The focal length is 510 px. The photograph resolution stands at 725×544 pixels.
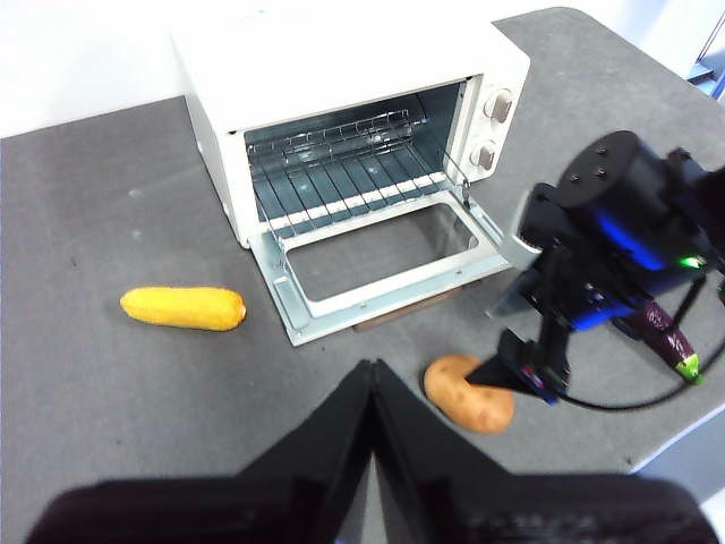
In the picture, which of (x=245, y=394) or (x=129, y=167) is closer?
(x=245, y=394)

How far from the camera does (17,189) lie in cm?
67.8

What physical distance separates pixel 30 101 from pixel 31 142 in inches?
2.23

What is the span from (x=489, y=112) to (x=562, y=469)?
0.395 m

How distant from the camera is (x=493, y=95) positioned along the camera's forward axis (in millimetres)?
586

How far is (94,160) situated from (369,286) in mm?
446

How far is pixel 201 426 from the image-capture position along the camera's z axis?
51.0 cm

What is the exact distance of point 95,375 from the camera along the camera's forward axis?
0.534m

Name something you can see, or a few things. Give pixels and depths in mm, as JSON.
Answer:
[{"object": "dark purple vegetable", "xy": [671, 341], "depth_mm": 570}, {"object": "potato", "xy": [467, 392], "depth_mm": 510}, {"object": "oven", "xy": [341, 68], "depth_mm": 532}, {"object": "bumpy yellow-orange vegetable", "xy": [182, 307], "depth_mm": 546}]

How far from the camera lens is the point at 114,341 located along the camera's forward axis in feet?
1.832

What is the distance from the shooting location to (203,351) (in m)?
0.558

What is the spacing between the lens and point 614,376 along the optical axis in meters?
0.571

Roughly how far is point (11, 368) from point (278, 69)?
41.2cm

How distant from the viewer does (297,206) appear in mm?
646

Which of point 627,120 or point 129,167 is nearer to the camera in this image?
point 129,167

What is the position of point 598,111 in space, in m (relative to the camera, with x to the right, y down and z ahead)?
(0.376, -0.267, 0.855)

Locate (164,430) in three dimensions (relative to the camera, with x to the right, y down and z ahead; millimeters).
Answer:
(-202, 154, 506)

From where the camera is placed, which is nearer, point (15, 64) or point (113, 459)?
point (113, 459)
